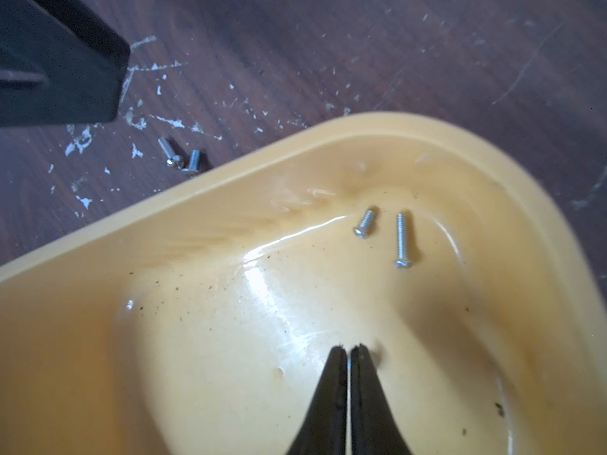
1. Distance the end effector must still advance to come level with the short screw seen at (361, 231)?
Approx. 49 millimetres.
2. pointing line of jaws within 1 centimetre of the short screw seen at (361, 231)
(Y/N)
N
